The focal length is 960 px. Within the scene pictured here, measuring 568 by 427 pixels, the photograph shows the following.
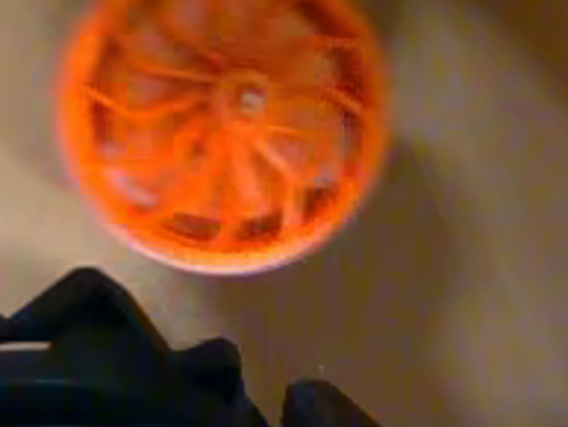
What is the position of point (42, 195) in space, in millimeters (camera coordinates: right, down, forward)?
(-42, -3, 165)

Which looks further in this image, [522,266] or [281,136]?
[522,266]

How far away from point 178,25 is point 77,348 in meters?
0.074

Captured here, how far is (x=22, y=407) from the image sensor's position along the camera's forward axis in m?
0.078

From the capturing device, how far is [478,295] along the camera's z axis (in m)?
0.189

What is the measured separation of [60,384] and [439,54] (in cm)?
12.3

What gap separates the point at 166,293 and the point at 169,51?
4.7 cm

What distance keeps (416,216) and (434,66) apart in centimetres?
2.7

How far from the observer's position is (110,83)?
0.144 metres

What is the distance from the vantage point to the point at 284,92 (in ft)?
0.489

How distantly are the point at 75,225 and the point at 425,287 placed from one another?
64 mm

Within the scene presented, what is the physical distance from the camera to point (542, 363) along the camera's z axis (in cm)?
19.4

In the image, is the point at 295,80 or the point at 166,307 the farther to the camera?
the point at 166,307

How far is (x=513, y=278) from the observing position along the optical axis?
7.51 inches

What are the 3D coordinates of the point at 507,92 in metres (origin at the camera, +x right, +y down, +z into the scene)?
(0.039, -0.022, 0.185)

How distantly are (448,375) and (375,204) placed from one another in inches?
1.31

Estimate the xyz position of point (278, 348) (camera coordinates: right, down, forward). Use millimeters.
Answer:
(-2, 24, 180)

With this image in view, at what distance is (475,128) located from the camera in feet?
0.612

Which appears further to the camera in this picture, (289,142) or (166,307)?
(166,307)

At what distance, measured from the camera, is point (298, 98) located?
150mm

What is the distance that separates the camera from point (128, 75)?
0.145 meters
